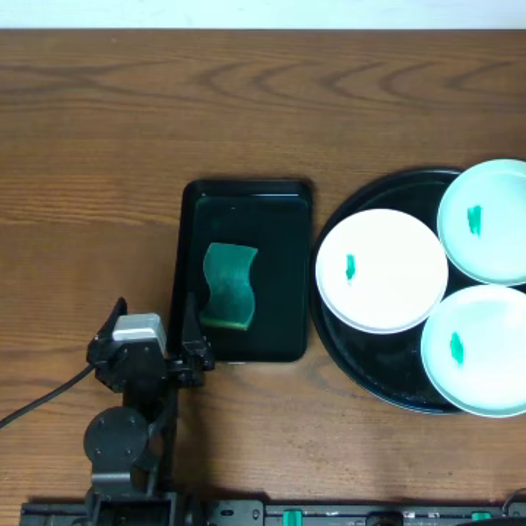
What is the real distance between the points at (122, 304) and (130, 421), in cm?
18.9
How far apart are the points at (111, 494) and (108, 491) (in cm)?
1.7
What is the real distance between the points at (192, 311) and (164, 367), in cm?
7.2
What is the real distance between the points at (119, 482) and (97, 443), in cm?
4.1
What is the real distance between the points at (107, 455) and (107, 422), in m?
0.029
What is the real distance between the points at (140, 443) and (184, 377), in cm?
13.1
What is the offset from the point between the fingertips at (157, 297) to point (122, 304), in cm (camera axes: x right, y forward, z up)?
-3.6, -1.1, -0.8
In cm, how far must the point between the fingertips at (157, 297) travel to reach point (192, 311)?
5.6
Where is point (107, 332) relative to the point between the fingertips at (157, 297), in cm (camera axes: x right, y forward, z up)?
-4.0, -4.9, -3.5
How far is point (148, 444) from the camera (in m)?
0.596
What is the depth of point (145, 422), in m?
0.597
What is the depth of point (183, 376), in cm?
71.0
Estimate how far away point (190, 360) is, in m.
0.695
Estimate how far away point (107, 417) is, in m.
0.600
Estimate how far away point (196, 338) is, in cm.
70.4
